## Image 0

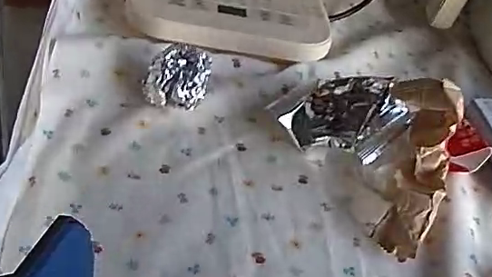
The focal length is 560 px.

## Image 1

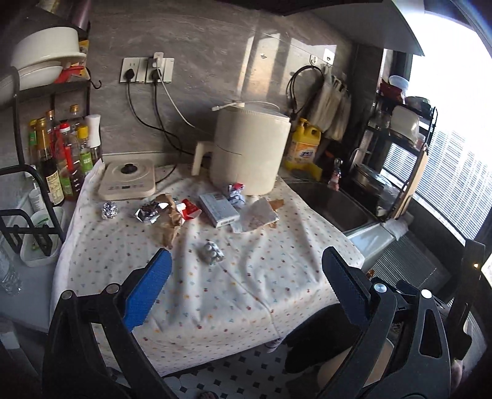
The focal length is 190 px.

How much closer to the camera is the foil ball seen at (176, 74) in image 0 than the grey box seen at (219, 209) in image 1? 0.101 metres.
